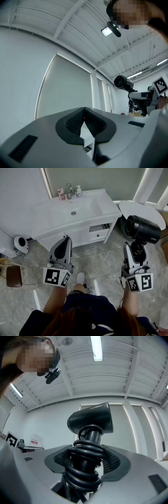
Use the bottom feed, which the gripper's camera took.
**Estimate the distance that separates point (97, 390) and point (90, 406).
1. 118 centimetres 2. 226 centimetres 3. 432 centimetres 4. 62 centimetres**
4.

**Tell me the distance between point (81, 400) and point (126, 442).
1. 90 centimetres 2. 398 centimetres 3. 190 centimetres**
3.

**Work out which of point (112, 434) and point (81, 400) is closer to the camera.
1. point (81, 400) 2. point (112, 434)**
2.

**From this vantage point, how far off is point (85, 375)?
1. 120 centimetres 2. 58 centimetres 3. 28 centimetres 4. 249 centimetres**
1.

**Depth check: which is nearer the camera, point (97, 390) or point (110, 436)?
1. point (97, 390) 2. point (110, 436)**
2.

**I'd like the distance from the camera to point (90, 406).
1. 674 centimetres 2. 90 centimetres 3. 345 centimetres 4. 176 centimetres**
4.

